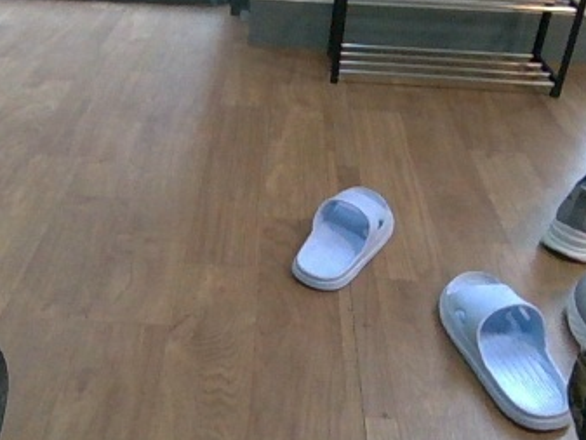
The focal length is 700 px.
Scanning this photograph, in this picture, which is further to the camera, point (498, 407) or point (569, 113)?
point (569, 113)

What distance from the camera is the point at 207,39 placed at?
176.7 centimetres

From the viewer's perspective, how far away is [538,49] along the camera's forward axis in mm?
1725

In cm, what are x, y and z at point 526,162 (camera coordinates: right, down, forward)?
(41.1, -10.2, 128.0)

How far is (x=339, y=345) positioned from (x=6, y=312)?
0.419 m

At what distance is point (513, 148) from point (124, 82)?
0.812 m

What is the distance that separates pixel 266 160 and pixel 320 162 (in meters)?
0.095

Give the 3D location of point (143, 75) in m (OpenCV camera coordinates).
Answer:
(-0.337, -0.324, 1.529)

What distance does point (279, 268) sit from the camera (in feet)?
3.163

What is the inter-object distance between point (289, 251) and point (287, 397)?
27.9 cm

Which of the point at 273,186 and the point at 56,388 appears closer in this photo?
the point at 56,388

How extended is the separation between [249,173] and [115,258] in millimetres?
319

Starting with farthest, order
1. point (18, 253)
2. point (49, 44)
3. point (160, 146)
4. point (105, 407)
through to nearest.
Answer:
point (49, 44) > point (160, 146) > point (18, 253) > point (105, 407)

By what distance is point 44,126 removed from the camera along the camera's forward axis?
4.255 ft

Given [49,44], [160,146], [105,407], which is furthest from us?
[49,44]

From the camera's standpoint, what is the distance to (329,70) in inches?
63.92

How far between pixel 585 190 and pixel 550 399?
36.5cm

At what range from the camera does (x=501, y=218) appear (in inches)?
43.83

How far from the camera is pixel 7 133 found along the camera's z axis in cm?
126.8

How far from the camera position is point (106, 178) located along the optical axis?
1147mm

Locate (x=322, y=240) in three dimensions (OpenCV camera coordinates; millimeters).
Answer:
(39, 29, 985)

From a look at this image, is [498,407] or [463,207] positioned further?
[463,207]

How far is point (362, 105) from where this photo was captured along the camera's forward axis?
4.785 feet
